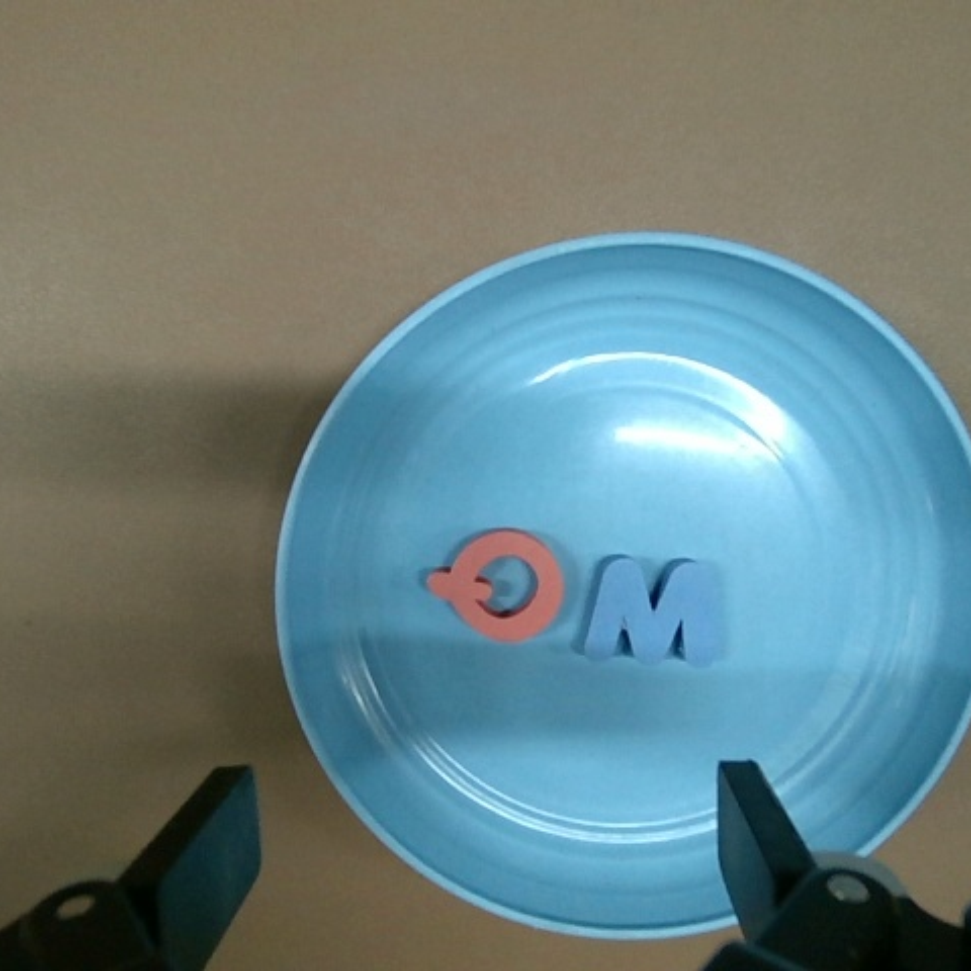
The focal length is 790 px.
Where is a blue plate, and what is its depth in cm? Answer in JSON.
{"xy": [860, 405], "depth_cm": 22.4}
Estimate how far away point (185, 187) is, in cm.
22.3
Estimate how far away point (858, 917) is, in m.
0.098
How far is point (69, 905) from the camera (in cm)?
10.2
